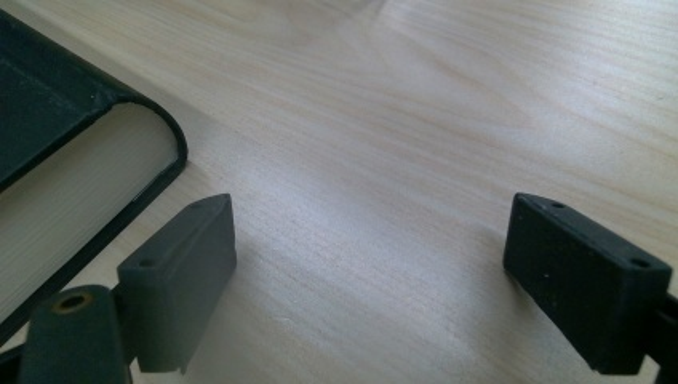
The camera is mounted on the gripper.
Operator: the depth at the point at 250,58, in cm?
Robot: 14.5 cm
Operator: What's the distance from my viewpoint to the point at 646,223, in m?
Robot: 0.108 m
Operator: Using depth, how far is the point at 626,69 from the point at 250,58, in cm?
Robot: 15.4 cm
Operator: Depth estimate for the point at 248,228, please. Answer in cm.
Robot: 10.8 cm
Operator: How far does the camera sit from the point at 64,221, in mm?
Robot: 93 mm
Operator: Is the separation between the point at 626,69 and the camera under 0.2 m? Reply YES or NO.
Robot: YES
